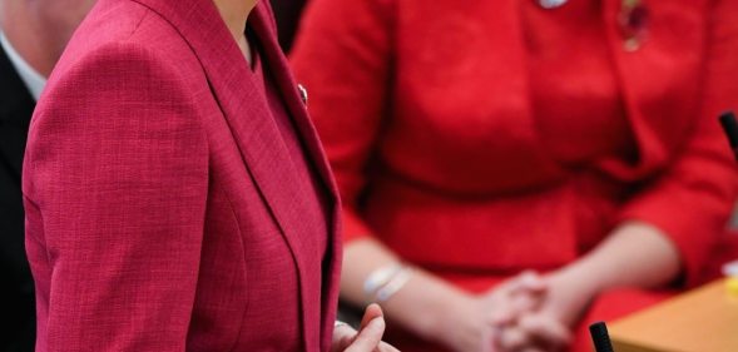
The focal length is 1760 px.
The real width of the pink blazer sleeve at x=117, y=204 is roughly 0.19 m.
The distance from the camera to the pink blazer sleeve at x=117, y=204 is 1.83 m.
